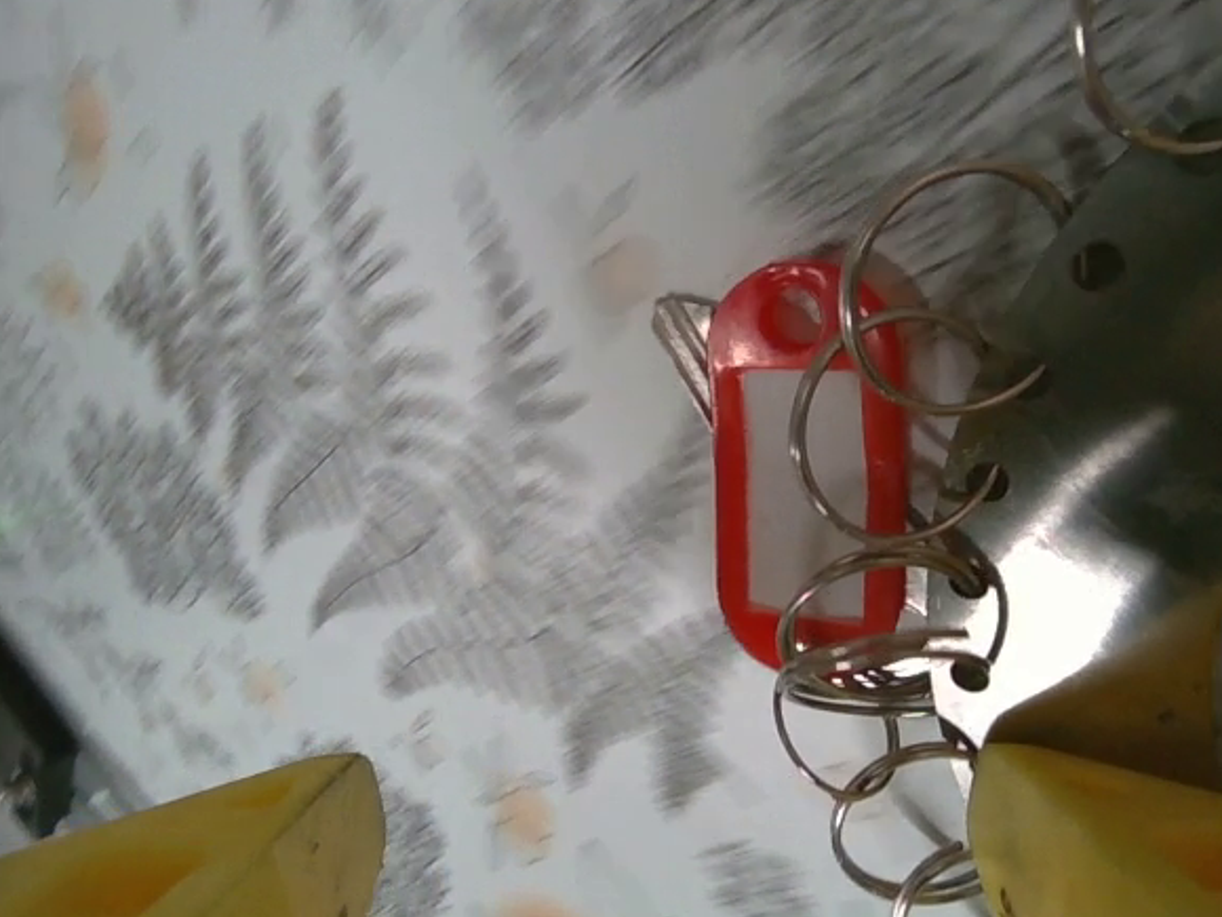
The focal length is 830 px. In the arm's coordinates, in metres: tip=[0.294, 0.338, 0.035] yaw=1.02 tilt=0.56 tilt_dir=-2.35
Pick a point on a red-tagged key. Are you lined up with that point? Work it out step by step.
Red-tagged key: pixel (770, 327)
Spot straight below the gripper: (761, 690)
Offset right in the picture ≈ 0.003 m
Offset up in the picture ≈ 0.050 m
Picture right, in the arm's axes = (cos(yaw), sin(yaw)) = (cos(1.02), sin(1.02)) = (0.523, 0.852)
Picture up, in the arm's axes = (-sin(yaw), cos(yaw)) = (-0.852, 0.523)
Move = offset right × picture right + offset up × picture up = 0.003 × (0.523, 0.852) + 0.050 × (-0.852, 0.523) = (-0.041, 0.029) m
Goal = tip + move = (0.294, 0.338) + (-0.041, 0.029) = (0.253, 0.367) m
Distance to move = √((-0.041)² + 0.029²) = 0.050 m
Lined up (within 0.02 m)? 0.050 ≥ 0.02, so no
